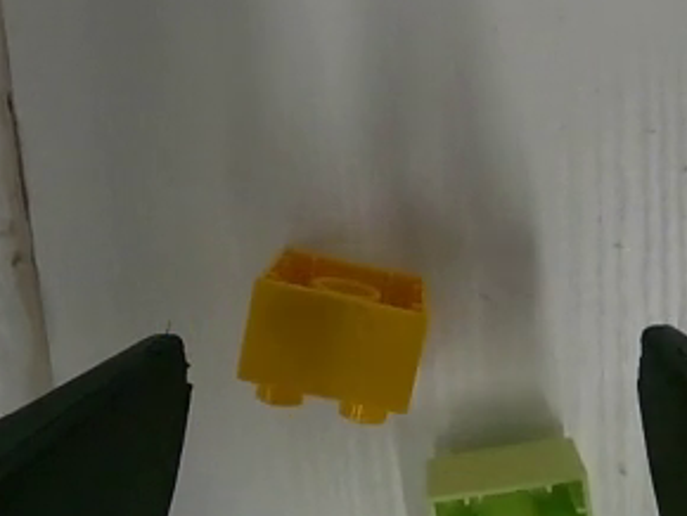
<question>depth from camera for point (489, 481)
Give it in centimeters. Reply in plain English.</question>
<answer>Point (489, 481) lies at roughly 18.6 cm from the camera.</answer>
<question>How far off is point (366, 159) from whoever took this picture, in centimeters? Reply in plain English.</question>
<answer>Point (366, 159) appears at a camera distance of 19.4 cm.</answer>
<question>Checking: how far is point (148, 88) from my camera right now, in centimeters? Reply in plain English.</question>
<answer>Along the camera's viewing axis, point (148, 88) is 19.5 cm out.</answer>
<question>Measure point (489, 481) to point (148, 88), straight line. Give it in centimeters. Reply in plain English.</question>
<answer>The distance from point (489, 481) to point (148, 88) is 10.5 cm.</answer>
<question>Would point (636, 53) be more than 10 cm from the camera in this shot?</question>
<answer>yes</answer>
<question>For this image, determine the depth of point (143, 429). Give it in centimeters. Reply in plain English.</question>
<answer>From where the picture was taken, point (143, 429) is about 13.2 cm away.</answer>
